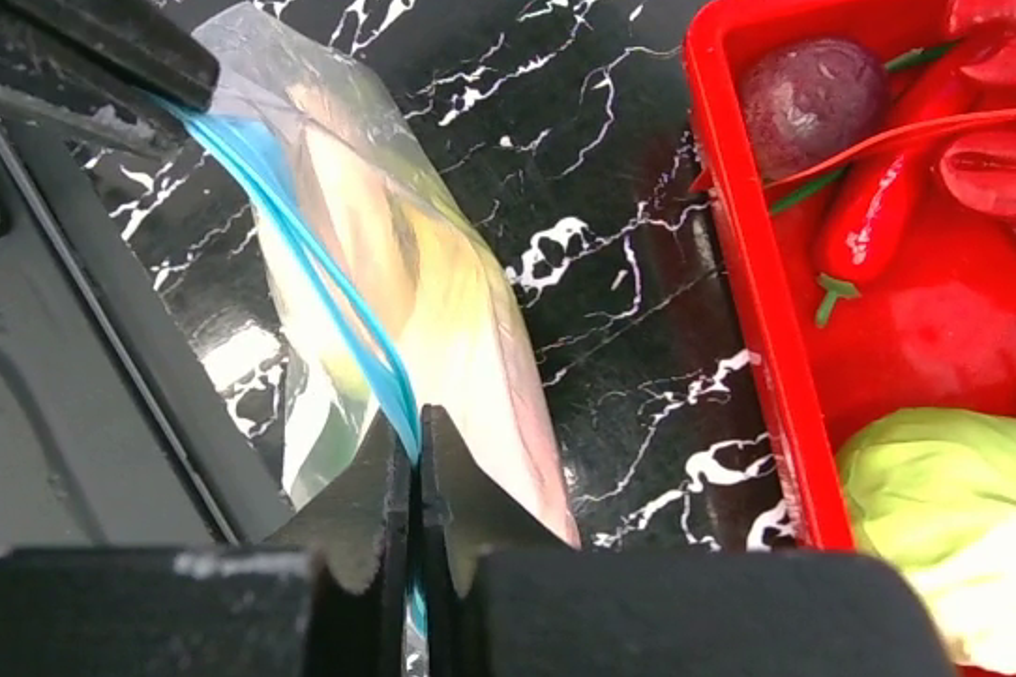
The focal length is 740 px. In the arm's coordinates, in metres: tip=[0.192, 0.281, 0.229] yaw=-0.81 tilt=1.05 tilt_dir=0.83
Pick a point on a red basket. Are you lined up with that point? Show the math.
Red basket: pixel (926, 336)
Going straight down, the gripper lands at: (479, 441)
Offset right in the image ≈ 0.208 m
Offset up in the image ≈ 0.045 m
Image right, in the arm's axes = (cos(yaw), sin(yaw)) = (cos(-0.81), sin(-0.81)) = (0.689, -0.724)
Image up, in the arm's axes = (-sin(yaw), cos(yaw)) = (0.724, 0.689)
Move = offset right × image right + offset up × image up = 0.208 × (0.689, -0.724) + 0.045 × (0.724, 0.689) = (0.176, -0.120) m
Target = tip + move = (0.192, 0.281) + (0.176, -0.120) = (0.368, 0.161) m
Length of the move = √(0.176² + (-0.120)²) = 0.213 m
Lined up (within 0.02 m)? 0.213 ≥ 0.02, so no
